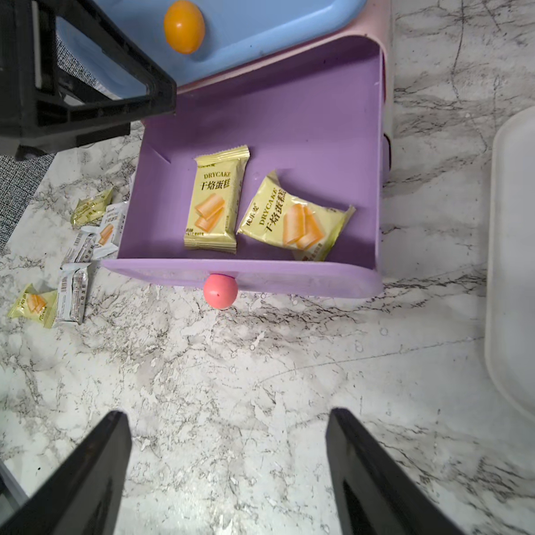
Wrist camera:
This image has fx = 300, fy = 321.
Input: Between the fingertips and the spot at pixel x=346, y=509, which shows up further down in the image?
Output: In the image, the spot at pixel x=346, y=509 appears further down.
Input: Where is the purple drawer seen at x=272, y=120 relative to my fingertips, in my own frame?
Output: Estimate: 3.7 cm right, 7.2 cm up and 21.6 cm forward.
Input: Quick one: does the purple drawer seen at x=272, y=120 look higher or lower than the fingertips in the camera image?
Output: In the camera image, the purple drawer seen at x=272, y=120 appears higher than the fingertips.
